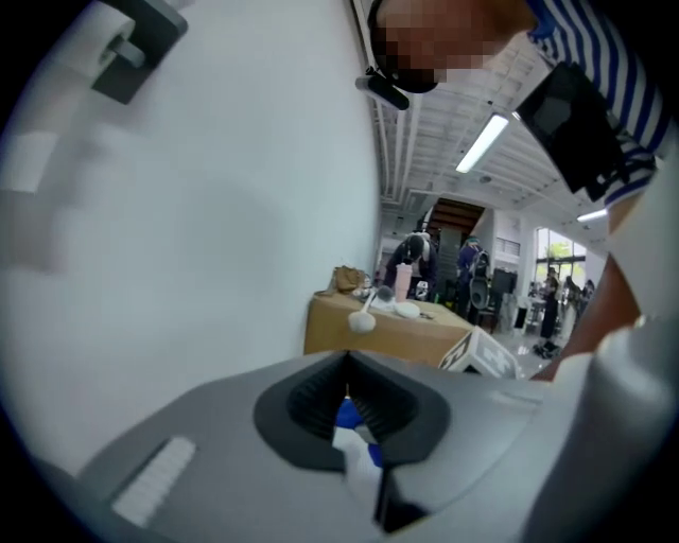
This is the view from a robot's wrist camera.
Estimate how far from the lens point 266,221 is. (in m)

0.44

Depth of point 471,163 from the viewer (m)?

1.61

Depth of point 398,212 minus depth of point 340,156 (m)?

3.24

